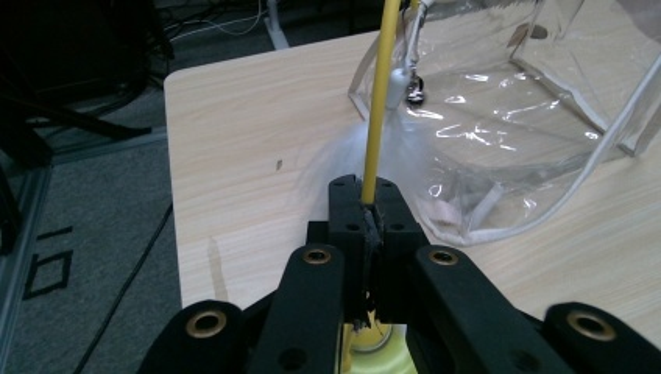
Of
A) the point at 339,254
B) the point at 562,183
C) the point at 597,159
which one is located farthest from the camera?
the point at 562,183

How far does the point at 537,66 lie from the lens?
1.458ft

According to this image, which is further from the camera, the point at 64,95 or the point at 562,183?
the point at 64,95

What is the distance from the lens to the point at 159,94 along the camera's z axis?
4.892 ft

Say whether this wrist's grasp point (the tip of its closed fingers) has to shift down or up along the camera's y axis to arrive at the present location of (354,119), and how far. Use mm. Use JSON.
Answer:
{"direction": "up", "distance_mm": 89}

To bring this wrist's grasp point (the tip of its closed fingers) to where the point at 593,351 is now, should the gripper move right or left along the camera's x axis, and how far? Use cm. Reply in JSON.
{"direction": "right", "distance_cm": 3.0}

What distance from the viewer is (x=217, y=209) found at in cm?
33.0

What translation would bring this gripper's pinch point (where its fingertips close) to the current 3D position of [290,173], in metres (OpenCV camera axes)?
(-0.051, -0.022, 0.242)

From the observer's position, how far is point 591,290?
0.910 feet

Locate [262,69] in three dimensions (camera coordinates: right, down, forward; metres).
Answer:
(-0.095, -0.165, 0.471)

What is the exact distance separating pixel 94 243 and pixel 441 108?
1.087 m

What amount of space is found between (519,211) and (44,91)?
5.555 feet

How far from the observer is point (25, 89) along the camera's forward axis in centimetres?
119.6

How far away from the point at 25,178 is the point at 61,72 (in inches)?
17.07

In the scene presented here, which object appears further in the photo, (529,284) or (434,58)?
(434,58)

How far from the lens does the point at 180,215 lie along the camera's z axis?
0.326 meters

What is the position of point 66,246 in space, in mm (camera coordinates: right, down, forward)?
(-803, 181, 1019)

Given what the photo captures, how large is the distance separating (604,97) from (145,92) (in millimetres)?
1618

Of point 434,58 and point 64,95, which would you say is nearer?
point 434,58

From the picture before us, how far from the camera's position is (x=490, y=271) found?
28.8 cm

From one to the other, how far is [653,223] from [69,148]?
1.616 meters

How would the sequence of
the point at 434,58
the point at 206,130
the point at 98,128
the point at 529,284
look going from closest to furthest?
the point at 529,284, the point at 206,130, the point at 434,58, the point at 98,128

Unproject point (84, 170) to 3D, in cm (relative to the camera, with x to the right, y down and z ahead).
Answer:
(-88.3, -6.0, 120.7)

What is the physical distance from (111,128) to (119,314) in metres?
0.699

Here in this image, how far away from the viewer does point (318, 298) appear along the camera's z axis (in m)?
0.060

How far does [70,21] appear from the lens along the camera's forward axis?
1.191 m

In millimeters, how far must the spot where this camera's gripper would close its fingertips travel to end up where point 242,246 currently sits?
216
